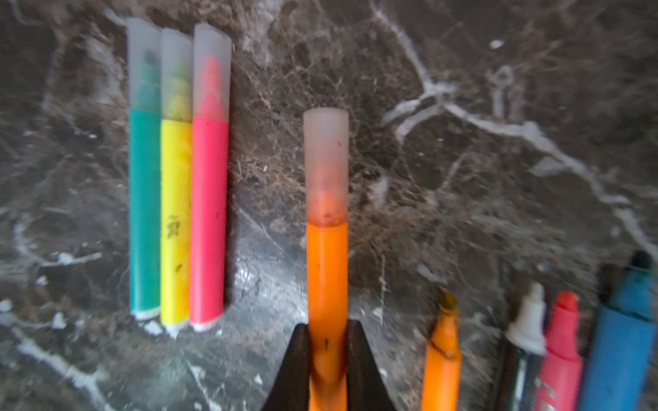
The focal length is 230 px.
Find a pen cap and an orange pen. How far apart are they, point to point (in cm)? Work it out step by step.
Pen cap: at (142, 32), depth ≈ 10.5 cm
Orange pen: at (442, 360), depth ≈ 10.6 cm
Offset across the image ≈ 19.7 cm
Depth offset = 10.6 − 10.5 = 0.1 cm
Straight-line distance = √(offset across the image² + depth offset²) = √(19.7² + 0.1²) = 19.7 cm
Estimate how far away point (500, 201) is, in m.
0.107
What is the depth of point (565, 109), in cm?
10.0
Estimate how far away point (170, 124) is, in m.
0.105
